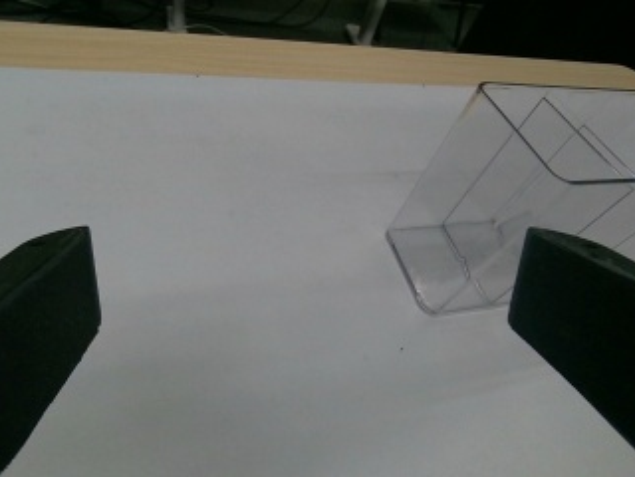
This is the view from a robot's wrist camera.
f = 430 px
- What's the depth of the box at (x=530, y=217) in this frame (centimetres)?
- Approximately 17.6 centimetres.
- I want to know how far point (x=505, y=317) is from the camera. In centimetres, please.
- Approximately 25.0 centimetres.
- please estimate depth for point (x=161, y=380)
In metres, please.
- Approximately 0.176 metres.
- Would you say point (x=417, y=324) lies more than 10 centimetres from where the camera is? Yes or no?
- Yes.
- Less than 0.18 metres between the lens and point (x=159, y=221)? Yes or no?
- No.
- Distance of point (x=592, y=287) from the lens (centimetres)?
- Approximately 8.5 centimetres.
